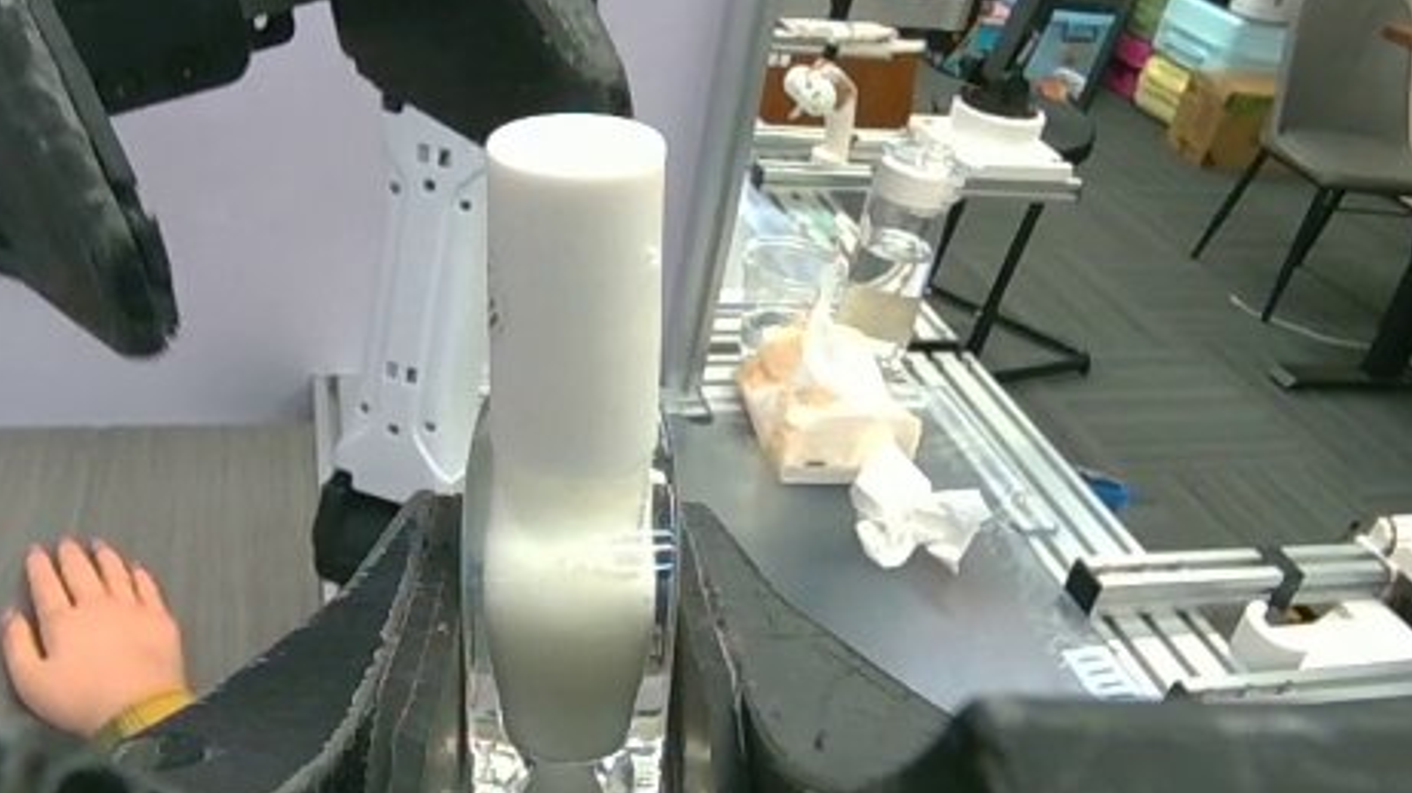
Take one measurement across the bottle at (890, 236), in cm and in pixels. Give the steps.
True size: about 6.3 cm
Edge pixels: (861, 226), (934, 251)
Apparent size = sqrt((934 - 861)^2 + (251 - 226)^2) = 77 px
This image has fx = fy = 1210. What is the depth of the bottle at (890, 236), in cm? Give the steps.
Distance from the camera = focal length * true size / apparent size = 1210 * 6.3 / 77 = 99.0 cm
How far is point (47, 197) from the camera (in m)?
0.10
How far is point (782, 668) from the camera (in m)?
0.09
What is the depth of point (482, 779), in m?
0.12
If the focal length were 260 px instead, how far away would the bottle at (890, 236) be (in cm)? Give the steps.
Distance from the camera = focal length * true size / apparent size = 260 * 6.3 / 77 = 21.3 cm
